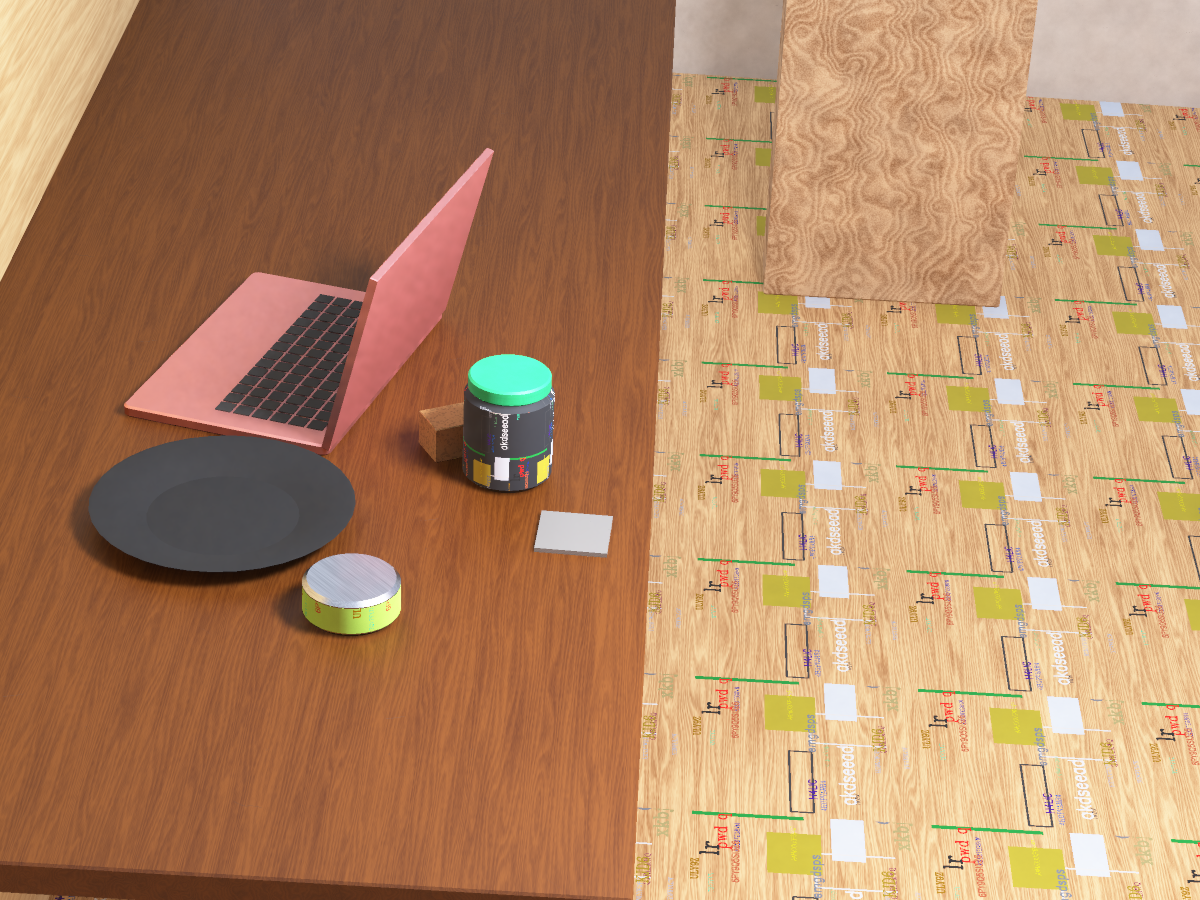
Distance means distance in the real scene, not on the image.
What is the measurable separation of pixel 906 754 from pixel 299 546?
1.43 metres

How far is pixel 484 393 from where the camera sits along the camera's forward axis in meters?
2.62

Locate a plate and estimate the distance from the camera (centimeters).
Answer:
[221,503], 262.5 centimeters

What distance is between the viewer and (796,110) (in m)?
4.75

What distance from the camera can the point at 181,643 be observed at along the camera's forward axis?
2433 mm

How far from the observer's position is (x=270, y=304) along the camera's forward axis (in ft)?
9.69

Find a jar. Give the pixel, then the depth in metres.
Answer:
(508, 423), 2.627 metres

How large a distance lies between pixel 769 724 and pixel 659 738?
15.3cm

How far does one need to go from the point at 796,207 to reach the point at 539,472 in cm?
224.6

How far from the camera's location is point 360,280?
303.7 cm

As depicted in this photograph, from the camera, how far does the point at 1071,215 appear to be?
17.251 feet

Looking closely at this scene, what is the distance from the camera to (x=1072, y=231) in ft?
17.06

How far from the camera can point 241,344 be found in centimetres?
287.6

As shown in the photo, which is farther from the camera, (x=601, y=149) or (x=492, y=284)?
(x=601, y=149)

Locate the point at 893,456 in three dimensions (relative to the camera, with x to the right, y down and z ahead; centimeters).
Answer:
(45.5, 1.0, 446.0)

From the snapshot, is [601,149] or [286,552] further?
[601,149]

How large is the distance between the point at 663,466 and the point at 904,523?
0.38 meters

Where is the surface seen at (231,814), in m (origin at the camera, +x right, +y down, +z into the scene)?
(-0.286, 0.283, 2.231)

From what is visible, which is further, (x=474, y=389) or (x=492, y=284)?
(x=492, y=284)
